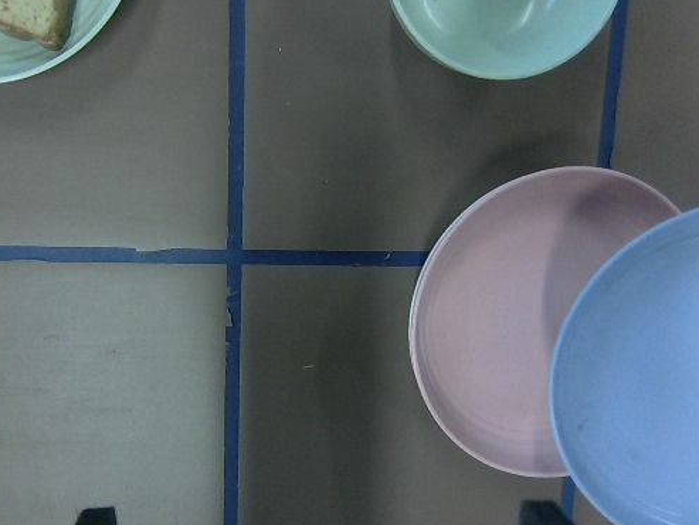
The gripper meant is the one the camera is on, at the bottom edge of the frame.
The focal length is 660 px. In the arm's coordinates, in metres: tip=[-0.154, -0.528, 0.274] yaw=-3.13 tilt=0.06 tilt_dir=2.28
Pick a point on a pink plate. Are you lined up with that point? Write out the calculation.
Pink plate: at (506, 270)
Spot straight below the gripper: (265, 305)
Gap right in the image ≈ 0.160 m
Gap up in the image ≈ 0.022 m
Image right, in the arm's axes = (cos(yaw), sin(yaw)) = (cos(-3.13), sin(-3.13)) = (-1.000, -0.012)
Image up, in the arm's axes = (-sin(yaw), cos(yaw)) = (0.012, -1.000)
Move = gap right · image right + gap up · image up = 0.160 · (-1.000, -0.012) + 0.022 · (0.012, -1.000) = (-0.160, -0.024) m
Goal = tip + move = (-0.154, -0.528) + (-0.160, -0.024) = (-0.314, -0.552) m
Distance to move = √((-0.160)² + (-0.024)²) = 0.162 m
Lined up (within 0.02 m)? 0.162 ≥ 0.02, so no
